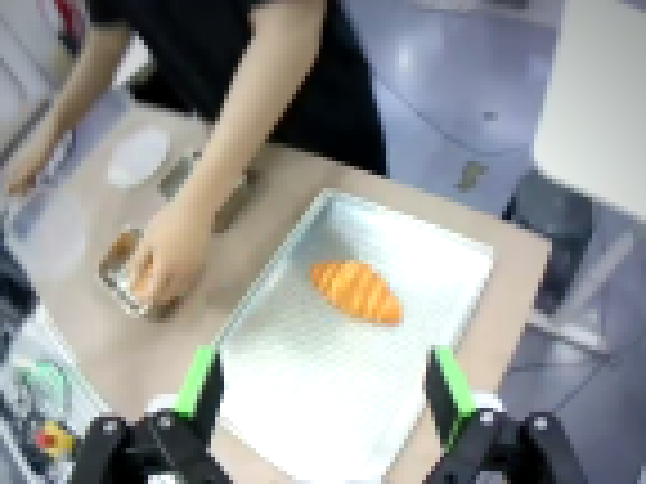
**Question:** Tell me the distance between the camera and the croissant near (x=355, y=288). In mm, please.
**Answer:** I'd say 483 mm.

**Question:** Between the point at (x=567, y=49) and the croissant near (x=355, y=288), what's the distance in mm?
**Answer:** The distance is about 884 mm.

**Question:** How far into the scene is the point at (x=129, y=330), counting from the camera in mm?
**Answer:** It's about 589 mm away.

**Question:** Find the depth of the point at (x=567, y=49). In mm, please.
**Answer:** Roughly 720 mm.

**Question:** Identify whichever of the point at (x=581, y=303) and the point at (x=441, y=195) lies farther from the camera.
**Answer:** My answer is the point at (x=441, y=195).

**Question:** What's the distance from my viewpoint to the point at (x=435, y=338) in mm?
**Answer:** I'd estimate 466 mm.

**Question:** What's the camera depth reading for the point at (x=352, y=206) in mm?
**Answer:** Roughly 606 mm.

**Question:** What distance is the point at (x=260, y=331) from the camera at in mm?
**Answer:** 531 mm or so.

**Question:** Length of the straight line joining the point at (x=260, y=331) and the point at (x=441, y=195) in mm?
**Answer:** About 1359 mm.

